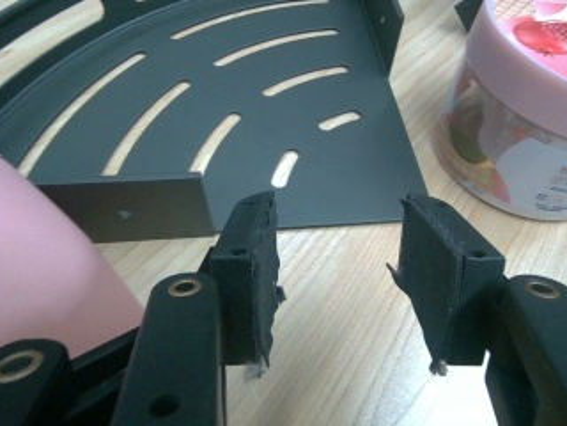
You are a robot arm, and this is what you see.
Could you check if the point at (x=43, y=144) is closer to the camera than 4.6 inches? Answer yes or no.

No.

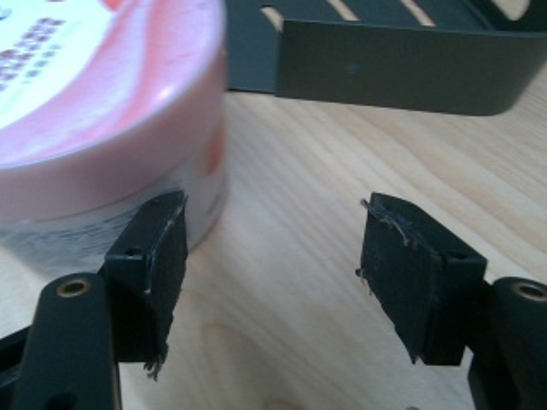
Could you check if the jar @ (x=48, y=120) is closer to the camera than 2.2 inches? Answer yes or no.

No.

